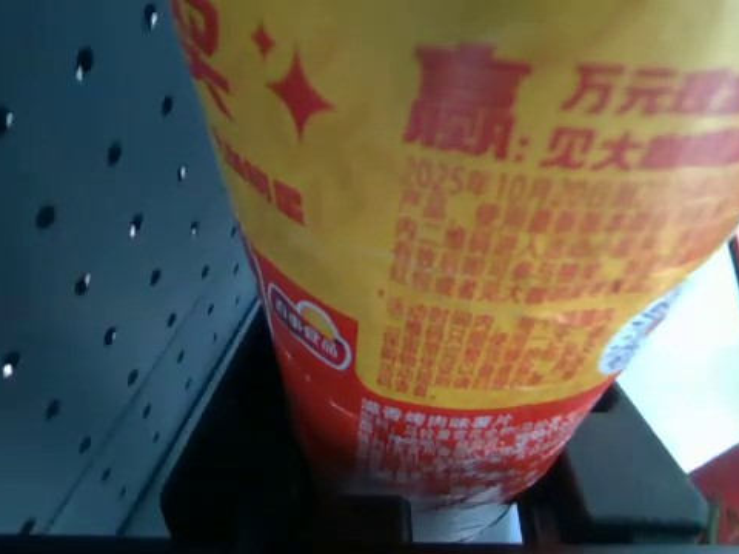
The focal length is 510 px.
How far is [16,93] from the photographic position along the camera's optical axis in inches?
3.86

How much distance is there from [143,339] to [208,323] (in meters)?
0.049

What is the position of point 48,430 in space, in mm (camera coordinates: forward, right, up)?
(134, -87, -42)

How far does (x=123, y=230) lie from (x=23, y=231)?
0.035 metres

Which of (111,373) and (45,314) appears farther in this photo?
(111,373)

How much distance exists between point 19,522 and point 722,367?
0.355 m

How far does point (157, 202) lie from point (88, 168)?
34 millimetres

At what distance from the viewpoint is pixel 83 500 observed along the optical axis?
160mm

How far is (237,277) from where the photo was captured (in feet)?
0.782

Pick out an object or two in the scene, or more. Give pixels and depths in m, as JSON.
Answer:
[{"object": "perforated panel", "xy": [23, 276], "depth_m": 0.112}]

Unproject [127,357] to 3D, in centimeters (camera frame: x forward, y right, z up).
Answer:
(16.2, -7.8, -2.6)

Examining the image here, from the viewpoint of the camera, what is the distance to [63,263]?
0.123m

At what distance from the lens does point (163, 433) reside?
204 mm

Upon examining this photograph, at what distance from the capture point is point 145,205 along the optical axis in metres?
0.150

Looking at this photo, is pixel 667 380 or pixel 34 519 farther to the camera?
pixel 667 380

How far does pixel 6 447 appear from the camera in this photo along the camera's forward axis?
12.1 cm

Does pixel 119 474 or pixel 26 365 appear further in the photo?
pixel 119 474

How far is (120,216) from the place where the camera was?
14.0cm
